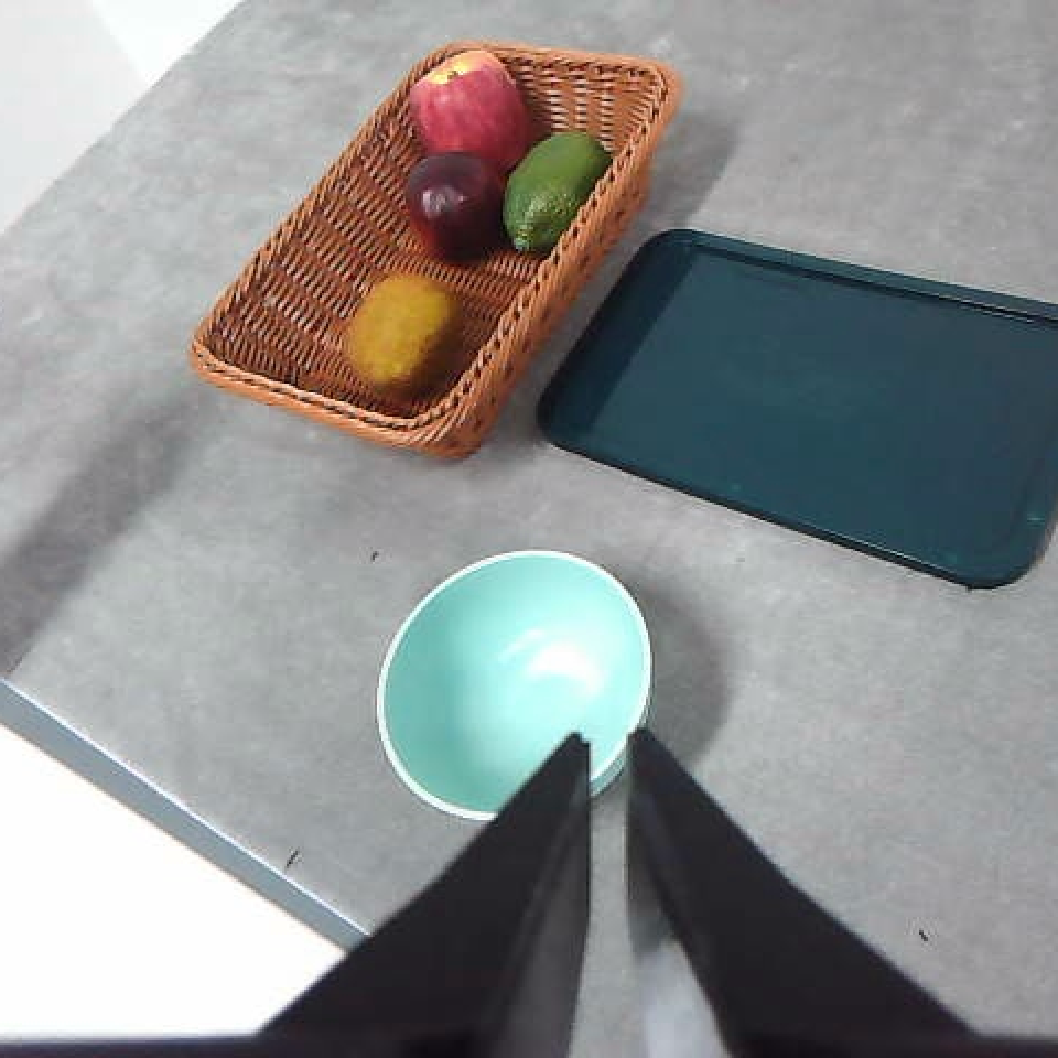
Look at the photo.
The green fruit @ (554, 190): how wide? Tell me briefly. Probably around 44 mm.
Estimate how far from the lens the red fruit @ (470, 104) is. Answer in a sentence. The red fruit @ (470, 104) sits about 599 mm away.
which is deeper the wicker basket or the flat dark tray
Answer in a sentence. That would be the wicker basket.
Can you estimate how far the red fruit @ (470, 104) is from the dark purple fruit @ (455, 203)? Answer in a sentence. My estimate is 71 mm.
